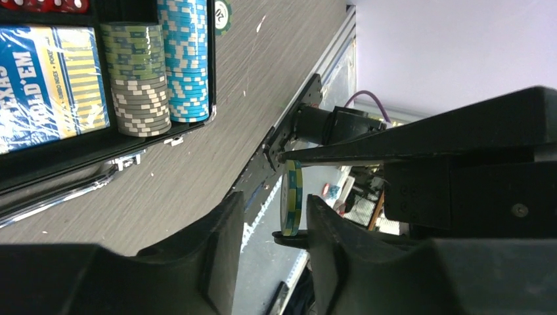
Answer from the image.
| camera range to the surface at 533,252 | 0.033 meters |
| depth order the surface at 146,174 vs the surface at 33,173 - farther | the surface at 146,174 |
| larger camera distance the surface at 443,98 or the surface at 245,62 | the surface at 443,98 |
